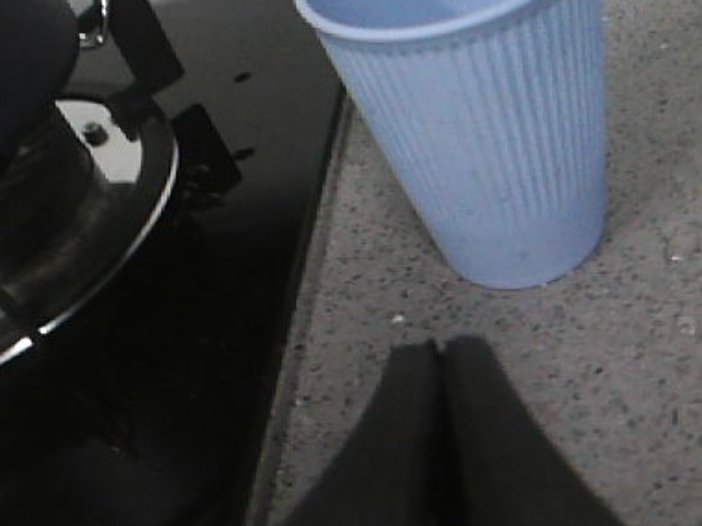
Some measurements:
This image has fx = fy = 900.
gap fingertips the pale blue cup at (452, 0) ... 190 mm.
